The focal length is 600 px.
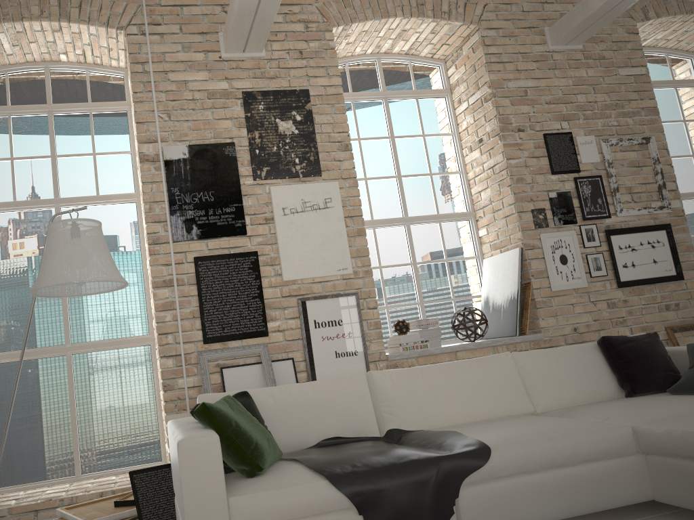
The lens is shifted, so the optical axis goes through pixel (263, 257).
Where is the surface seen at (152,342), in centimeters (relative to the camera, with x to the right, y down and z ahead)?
(-95, 73, 516)

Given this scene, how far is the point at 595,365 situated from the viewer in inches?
145

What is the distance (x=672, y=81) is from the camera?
679 centimetres

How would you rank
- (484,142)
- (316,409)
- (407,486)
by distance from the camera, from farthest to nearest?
(484,142) > (316,409) > (407,486)

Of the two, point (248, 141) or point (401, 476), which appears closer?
point (401, 476)

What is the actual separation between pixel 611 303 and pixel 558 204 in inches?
39.0

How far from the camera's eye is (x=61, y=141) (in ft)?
17.7

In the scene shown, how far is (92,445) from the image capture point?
195 inches

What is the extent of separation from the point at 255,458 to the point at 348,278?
99.3 inches

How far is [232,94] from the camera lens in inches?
198

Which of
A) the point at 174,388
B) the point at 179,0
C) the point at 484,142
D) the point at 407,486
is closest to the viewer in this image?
the point at 407,486

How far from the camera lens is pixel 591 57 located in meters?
5.82

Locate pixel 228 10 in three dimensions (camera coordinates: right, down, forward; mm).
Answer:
(-305, -2109, 5168)

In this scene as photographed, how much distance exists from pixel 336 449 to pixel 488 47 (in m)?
4.27

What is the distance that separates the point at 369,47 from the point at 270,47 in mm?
1280

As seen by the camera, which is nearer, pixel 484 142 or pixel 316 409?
pixel 316 409

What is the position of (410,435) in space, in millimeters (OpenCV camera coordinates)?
(786, 956, 3239)

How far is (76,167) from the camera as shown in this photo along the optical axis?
5.37 meters

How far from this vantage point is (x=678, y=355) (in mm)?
3695

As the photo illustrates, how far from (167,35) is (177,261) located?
1.91m

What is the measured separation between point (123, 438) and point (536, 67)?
16.5 feet

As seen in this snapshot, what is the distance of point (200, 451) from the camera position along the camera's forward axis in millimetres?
2423

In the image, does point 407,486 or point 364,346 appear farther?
point 364,346
